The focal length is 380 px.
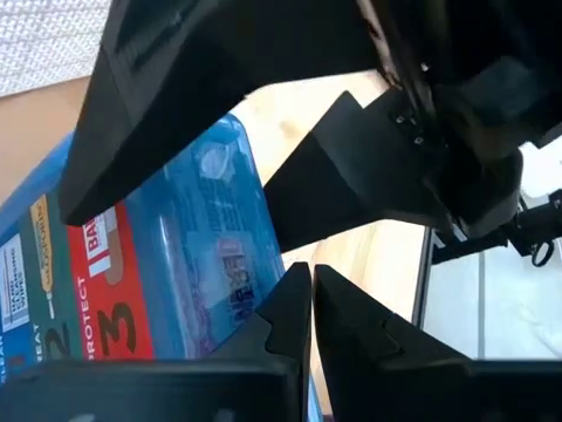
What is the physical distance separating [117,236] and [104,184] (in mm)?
27

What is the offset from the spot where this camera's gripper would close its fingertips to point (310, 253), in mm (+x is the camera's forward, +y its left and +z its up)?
(271, -21, -23)

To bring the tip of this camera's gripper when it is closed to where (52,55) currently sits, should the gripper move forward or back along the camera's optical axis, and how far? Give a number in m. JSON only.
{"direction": "forward", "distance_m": 0.103}

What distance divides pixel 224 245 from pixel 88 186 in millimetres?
36

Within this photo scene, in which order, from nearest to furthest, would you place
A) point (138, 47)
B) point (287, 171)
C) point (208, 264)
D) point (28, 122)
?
point (138, 47), point (208, 264), point (287, 171), point (28, 122)

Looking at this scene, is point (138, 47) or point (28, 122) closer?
point (138, 47)

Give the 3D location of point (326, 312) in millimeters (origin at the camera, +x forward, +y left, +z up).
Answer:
(86, -10, -23)

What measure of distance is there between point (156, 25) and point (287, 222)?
7.6cm

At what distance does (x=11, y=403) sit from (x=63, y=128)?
20.2 centimetres

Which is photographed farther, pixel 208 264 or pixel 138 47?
pixel 208 264

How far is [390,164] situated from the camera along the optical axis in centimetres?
11.7

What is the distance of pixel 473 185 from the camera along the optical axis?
0.116 meters

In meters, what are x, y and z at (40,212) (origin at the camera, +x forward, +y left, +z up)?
(0.122, 0.079, -0.001)

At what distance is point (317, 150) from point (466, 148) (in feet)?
0.148

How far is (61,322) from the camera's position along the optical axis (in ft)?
0.361

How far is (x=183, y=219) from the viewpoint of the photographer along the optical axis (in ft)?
0.308

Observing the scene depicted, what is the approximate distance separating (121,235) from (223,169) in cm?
3.2

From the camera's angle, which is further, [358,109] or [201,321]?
[358,109]

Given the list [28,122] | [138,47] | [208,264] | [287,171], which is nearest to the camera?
[138,47]

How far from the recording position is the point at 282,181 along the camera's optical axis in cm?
13.0

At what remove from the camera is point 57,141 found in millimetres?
200

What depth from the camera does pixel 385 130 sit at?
0.398ft

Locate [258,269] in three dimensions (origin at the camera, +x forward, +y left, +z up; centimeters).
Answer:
(10.1, 0.6, -1.5)

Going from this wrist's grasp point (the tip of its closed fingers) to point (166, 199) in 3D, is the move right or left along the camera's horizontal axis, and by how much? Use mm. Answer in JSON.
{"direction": "left", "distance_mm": 37}

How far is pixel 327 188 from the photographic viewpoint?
0.402 ft

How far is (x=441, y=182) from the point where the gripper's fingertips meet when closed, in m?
0.050

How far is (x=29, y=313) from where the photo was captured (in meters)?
0.123
